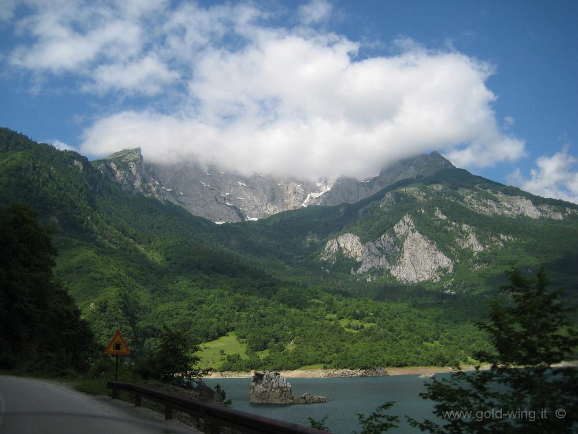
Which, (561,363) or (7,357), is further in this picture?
(7,357)

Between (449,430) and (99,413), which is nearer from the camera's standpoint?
(449,430)

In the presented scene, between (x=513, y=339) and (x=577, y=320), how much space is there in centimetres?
165

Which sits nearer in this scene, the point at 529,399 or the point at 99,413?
the point at 529,399

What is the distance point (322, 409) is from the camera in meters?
71.1

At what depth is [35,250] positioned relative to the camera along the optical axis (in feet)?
135

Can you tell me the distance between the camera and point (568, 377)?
704 centimetres

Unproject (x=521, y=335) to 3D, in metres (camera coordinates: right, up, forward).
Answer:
(4.25, -2.16, 8.04)

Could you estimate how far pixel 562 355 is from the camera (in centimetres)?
769

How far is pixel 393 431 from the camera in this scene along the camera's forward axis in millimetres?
48312

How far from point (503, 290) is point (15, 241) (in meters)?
39.4

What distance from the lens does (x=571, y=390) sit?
6.94 m

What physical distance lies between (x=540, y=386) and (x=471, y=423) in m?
1.41

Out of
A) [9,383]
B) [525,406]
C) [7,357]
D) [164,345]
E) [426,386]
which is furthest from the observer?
[7,357]

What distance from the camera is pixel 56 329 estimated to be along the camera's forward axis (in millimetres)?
43125

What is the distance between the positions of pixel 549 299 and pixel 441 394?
2.72 metres

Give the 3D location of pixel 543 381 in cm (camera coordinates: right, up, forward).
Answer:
(417, -270, 723)

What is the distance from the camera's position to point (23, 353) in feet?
116

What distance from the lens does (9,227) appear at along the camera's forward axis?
36219 mm

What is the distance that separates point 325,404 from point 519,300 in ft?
246

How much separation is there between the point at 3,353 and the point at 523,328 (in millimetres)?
35468

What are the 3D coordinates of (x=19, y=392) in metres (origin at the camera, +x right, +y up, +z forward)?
(-10.82, -7.03, 17.72)

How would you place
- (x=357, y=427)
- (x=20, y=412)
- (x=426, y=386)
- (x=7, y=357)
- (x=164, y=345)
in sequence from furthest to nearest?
(x=357, y=427) > (x=7, y=357) > (x=164, y=345) > (x=20, y=412) > (x=426, y=386)
